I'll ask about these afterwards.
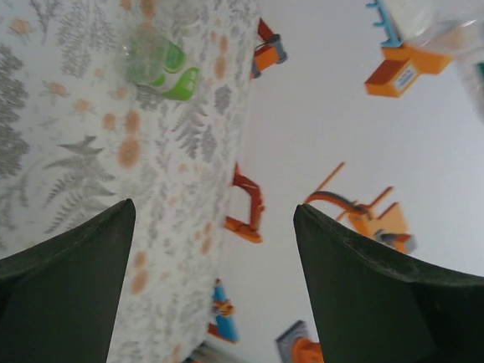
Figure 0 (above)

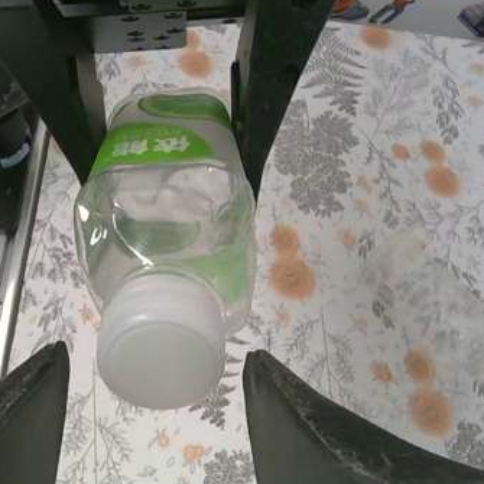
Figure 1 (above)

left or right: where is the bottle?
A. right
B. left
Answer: B.
